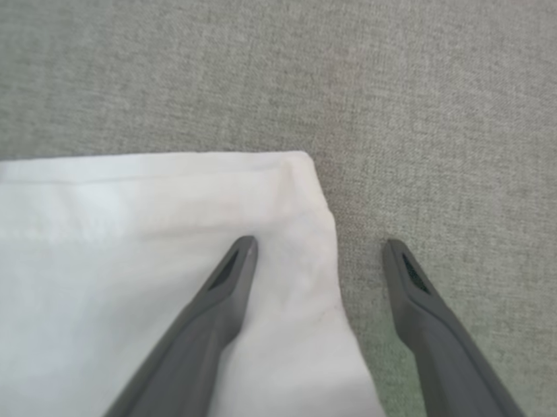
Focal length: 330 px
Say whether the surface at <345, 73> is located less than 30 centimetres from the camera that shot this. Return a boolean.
true

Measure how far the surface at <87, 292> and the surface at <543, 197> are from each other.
around 15.9 centimetres

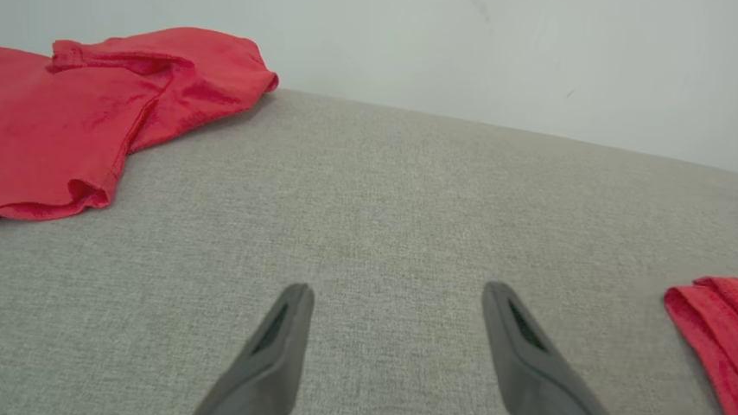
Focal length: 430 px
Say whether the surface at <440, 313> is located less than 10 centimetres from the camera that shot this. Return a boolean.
false

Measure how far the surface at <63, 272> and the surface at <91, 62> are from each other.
around 15.2 centimetres

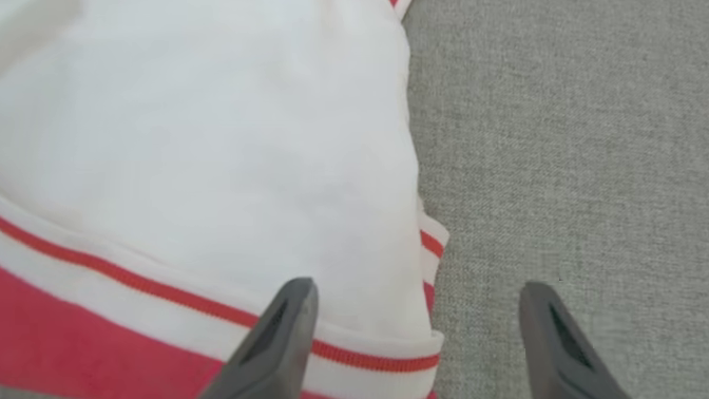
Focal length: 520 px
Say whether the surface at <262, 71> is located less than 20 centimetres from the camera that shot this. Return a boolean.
true

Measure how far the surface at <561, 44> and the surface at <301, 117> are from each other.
around 10.5 centimetres

